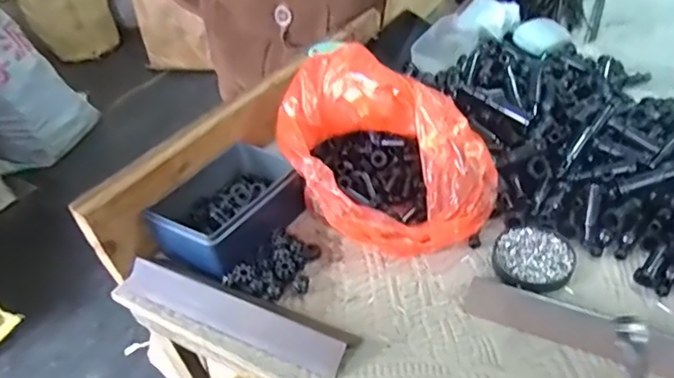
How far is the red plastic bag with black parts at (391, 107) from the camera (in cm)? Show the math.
Edge pixels: (282, 97), (485, 222)
True size ≈ 25.7 cm
Apparent size = √((485 − 282)² + (222 − 97)²) = 238 px
Focal length ≈ 530 px
Distance from the camera = focal length × true size / apparent size = 530 × 25.7 / 238 = 57.2 cm
